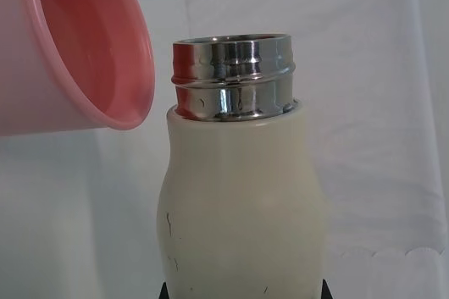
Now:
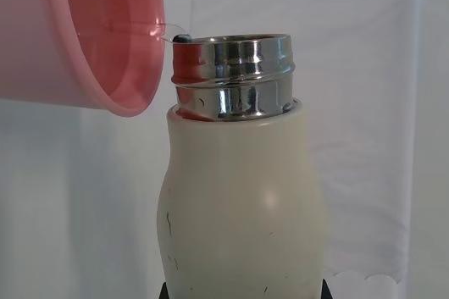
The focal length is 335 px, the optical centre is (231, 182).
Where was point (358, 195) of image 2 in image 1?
[382, 171]
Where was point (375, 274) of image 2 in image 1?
[414, 248]
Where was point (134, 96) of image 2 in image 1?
[129, 111]
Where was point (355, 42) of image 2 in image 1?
[353, 20]
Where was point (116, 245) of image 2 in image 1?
[150, 254]
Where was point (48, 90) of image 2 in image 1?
[53, 118]
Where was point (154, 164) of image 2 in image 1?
hidden
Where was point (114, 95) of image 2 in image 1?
[110, 112]
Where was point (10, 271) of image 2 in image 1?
[55, 287]
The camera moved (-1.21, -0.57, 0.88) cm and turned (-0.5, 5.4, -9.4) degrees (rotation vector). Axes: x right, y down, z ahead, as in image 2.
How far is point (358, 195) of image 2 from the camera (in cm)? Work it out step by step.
In image 1: (382, 171)
Lens distortion: small
Without the rotation = (382, 171) rotated by (0.5, -5.4, 9.4) degrees = (346, 190)
Shift in x = 346 - 358 = -12 px
Pixels from centre = 346 - 231 = 115 px
Depth = (focal length × move right - pixels from centre × move ahead) / shift = (335 × (-1.21) - 115 × 0.88) / (-12) = (-405.35 - 101.2) / (-12) = -506.55 / (-12) = 42.2 cm
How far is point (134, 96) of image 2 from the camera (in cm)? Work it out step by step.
In image 1: (129, 111)
Lens distortion: small
Without the rotation = (129, 111) rotated by (0.5, -5.4, 9.4) degrees = (107, 87)
Shift in x = 107 - 134 = -27 px
Pixels from centre = 107 - 231 = -124 px
Depth = (focal length × move right - pixels from centre × move ahead) / shift = (335 × (-1.21) - (-124) × 0.88) / (-27) = (-405.35 - (-109.12)) / (-27) = -296.23 / (-27) = 11.0 cm
